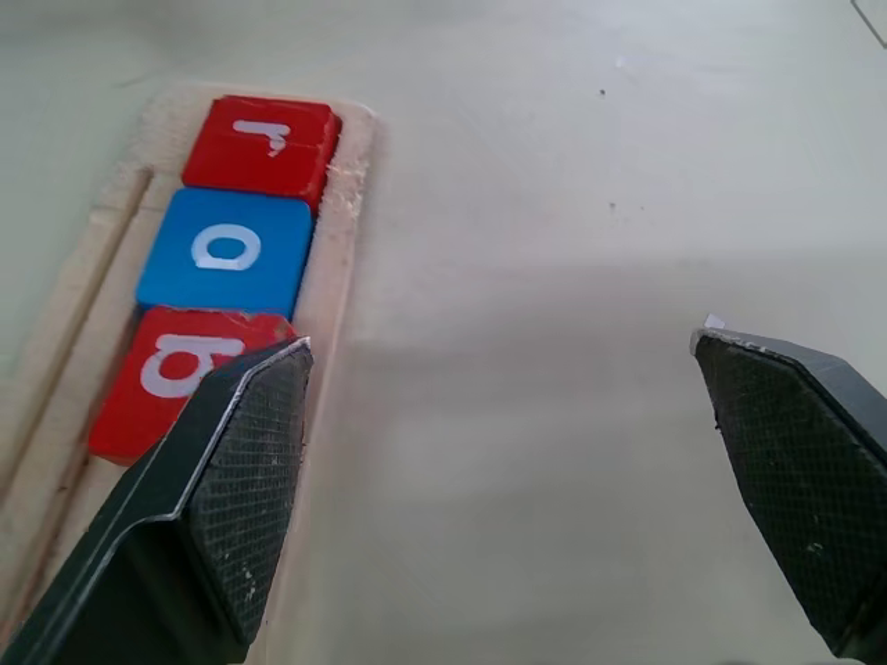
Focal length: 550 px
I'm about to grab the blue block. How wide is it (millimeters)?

34 mm

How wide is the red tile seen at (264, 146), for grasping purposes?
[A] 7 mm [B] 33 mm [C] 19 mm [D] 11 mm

[B]

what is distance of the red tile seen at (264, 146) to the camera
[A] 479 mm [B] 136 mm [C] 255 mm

[B]

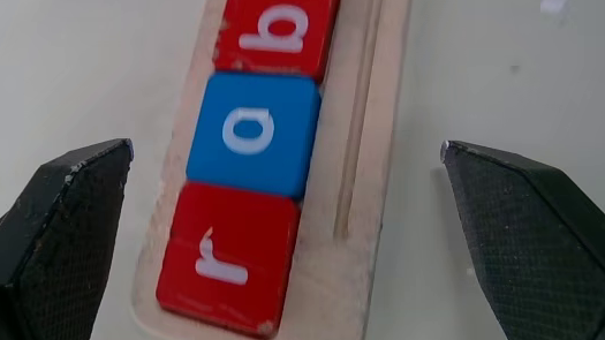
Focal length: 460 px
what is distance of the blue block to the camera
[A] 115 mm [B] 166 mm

[A]

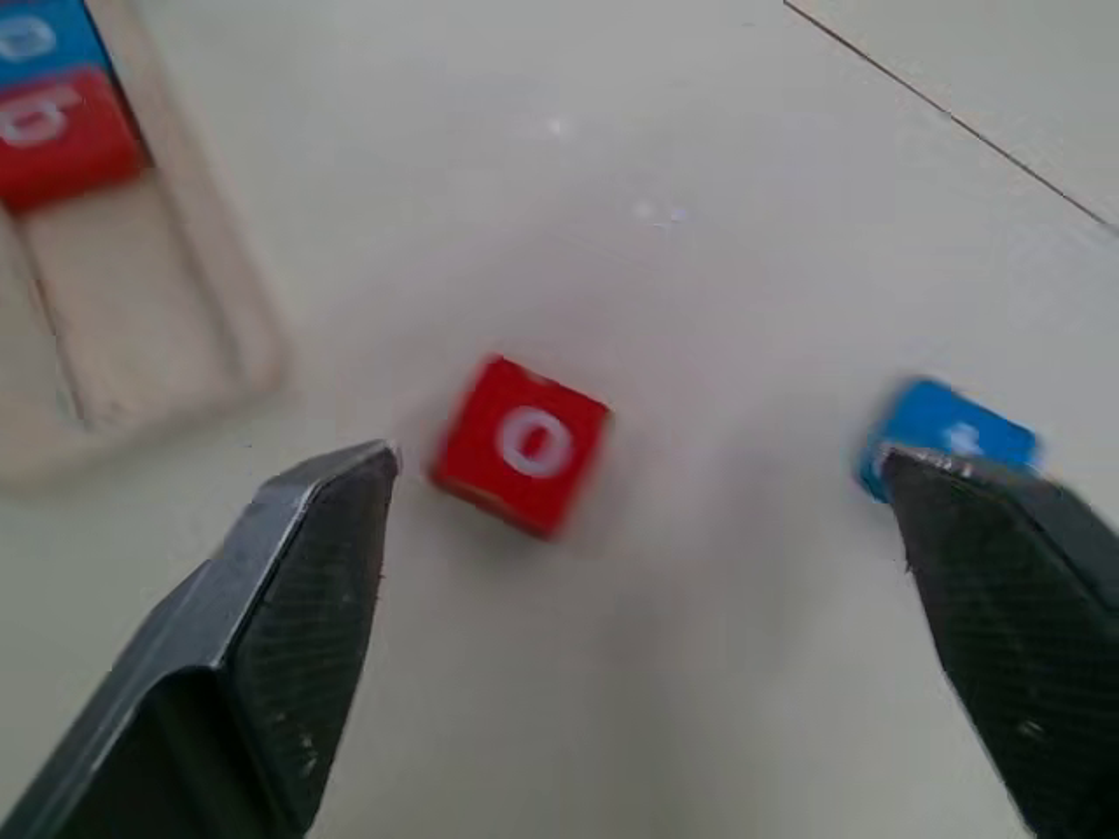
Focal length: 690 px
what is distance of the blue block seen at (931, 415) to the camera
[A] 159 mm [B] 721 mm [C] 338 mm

[A]

